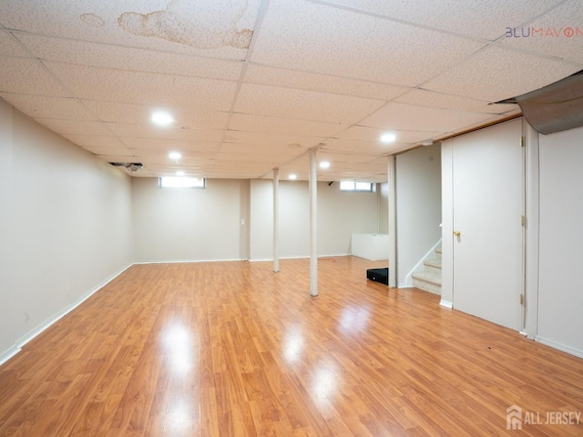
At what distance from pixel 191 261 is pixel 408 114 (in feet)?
22.6

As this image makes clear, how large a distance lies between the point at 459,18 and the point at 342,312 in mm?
3307

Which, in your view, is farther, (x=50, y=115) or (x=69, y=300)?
(x=69, y=300)

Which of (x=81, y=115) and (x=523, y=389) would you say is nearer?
(x=523, y=389)

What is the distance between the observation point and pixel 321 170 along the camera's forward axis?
6706mm

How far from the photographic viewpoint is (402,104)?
8.69ft

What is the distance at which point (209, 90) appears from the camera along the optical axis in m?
2.29

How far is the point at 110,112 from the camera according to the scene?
107 inches

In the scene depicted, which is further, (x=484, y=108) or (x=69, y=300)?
(x=69, y=300)

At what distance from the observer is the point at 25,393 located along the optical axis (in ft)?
6.52

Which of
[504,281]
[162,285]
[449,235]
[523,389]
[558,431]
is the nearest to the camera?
[558,431]

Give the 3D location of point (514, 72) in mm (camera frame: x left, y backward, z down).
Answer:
(-1646, -2048, -1081)

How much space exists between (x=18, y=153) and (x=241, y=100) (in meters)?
2.34

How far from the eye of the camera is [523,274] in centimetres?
307

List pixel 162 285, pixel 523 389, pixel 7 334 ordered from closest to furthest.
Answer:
pixel 523 389 → pixel 7 334 → pixel 162 285

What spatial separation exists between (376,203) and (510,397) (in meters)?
7.84

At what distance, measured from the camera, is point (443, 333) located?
3107 mm

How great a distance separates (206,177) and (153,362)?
5.92 meters

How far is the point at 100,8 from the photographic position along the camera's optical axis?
4.46ft

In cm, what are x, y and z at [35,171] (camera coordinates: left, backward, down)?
(285, -299, -52)

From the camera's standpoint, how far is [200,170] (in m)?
6.45

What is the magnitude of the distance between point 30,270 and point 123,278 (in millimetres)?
3048

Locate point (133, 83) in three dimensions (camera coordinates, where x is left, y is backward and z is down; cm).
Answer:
(125, -214, -107)
